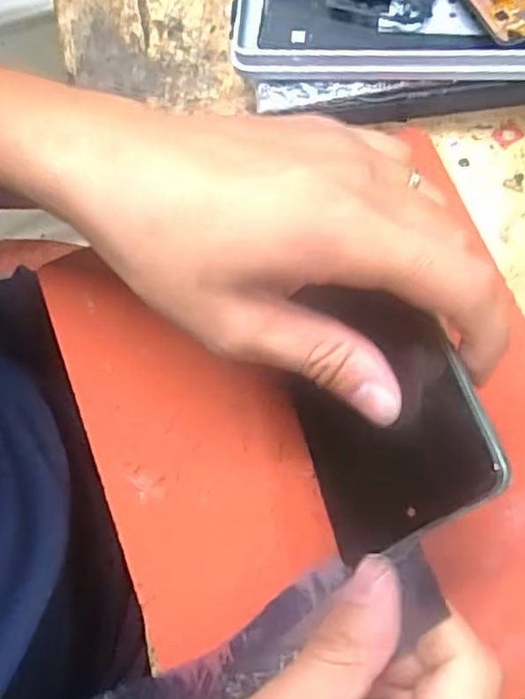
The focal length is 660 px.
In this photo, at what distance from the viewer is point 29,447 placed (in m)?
0.36

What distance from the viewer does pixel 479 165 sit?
324 mm

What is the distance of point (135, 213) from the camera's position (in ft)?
0.68

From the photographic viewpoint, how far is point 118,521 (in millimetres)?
292

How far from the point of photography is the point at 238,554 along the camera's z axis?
0.932 feet

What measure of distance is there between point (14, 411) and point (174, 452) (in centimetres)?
12.3

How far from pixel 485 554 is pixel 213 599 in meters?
0.12

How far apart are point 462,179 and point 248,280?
17.1cm

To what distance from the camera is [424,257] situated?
0.19 meters

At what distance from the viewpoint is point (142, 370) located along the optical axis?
31.1cm

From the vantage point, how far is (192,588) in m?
0.28

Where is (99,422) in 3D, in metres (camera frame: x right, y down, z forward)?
(-0.071, 0.033, 0.305)

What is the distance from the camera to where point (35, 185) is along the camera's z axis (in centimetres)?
22.3

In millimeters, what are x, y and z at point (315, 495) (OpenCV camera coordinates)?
(25, 64, 285)

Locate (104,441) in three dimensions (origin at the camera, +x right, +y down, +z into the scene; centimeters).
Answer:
(-6.8, 4.1, 30.2)
